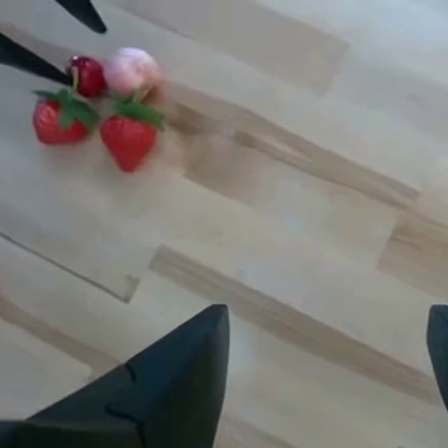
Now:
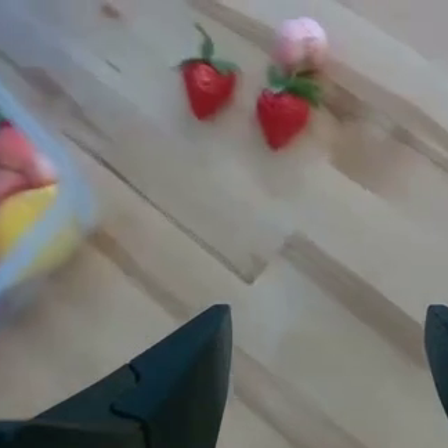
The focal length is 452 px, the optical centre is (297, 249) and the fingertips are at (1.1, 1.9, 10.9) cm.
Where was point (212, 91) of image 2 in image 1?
[57, 128]
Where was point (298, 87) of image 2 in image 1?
[138, 112]
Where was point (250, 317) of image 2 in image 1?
[132, 333]
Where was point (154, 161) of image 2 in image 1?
[16, 204]
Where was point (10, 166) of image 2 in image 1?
out of view
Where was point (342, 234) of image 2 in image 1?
[205, 239]
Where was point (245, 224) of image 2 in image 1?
[114, 248]
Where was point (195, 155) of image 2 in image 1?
[56, 192]
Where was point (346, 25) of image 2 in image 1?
[175, 48]
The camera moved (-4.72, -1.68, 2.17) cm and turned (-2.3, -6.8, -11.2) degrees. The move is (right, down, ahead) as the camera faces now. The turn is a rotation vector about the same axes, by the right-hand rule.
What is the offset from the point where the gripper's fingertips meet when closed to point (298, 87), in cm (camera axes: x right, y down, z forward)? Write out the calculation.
Same point in image 1: (138, 112)
Lens distortion: small
Without the rotation = (138, 112) rotated by (2.3, 6.8, 11.2) degrees = (224, 74)
Disparity in x = 224 − 298 = -74 px
Pixels from centre = 224 − 297 = -73 px
Depth = (focal length × move right − pixels from centre × move ahead) ÷ disparity = (452 × (-4.72) − (-73) × 2.17) ÷ (-74) = (-2133.44 − (-158.41)) ÷ (-74) = -1975.03 ÷ (-74) = 26.7 cm
Right of the camera = (x − centre x) × depth ÷ focal length = (298 − 297) × 26.7 ÷ 452 = 0.1 cm
Down from the camera = (y − centre y) × depth ÷ focal length = (87 − 249) × 26.7 ÷ 452 = -9.6 cm
From the fingertips = (right, down, depth) − fingertips = (0.1, -9.6, 26.7) − (1.1, 1.9, 10.9) = (-1.0, -11.5, 15.8) cm
Between the fingers? no
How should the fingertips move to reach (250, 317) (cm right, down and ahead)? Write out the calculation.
Same point in image 1: (132, 333)
Lens distortion: small
Without the rotation = (132, 333) rotated by (2.3, 6.8, 11.2) degrees = (180, 285)
Disparity in x = 180 − 250 = -70 px
Pixels from centre = 180 − 297 = -117 px
Depth = (focal length × move right − pixels from centre × move ahead) ÷ disparity = (452 × (-4.72) − (-117) × 2.17) ÷ (-70) = (-2133.44 − (-253.89)) ÷ (-70) = -1879.55 ÷ (-70) = 26.9 cm
Right of the camera = (x − centre x) × depth ÷ focal length = (250 − 297) × 26.9 ÷ 452 = -2.8 cm
Down from the camera = (y − centre y) × depth ÷ focal length = (317 − 249) × 26.9 ÷ 452 = 4.0 cm
From the fingertips = (right, down, depth) − fingertips = (-2.8, 4.0, 26.9) − (1.1, 1.9, 10.9) = (-3.9, 2.1, 16.0) cm
Between the fingers? no
